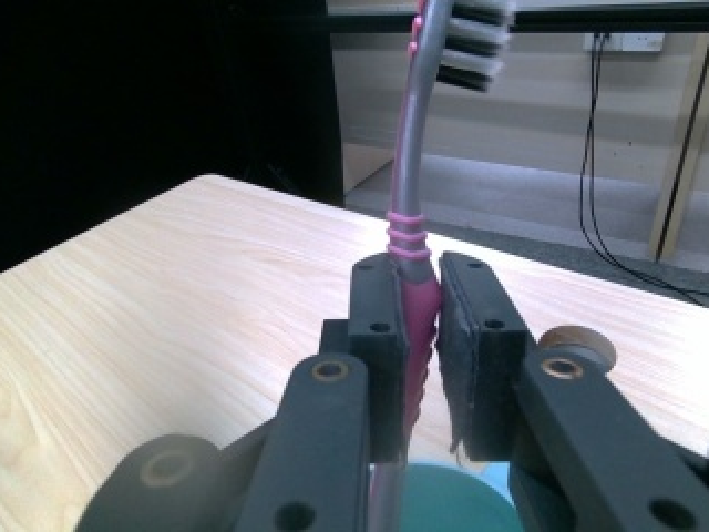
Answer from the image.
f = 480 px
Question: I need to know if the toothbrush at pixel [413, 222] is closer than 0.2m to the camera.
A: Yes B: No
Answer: A

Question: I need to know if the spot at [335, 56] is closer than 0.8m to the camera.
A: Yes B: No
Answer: B

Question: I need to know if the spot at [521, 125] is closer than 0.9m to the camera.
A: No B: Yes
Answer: A

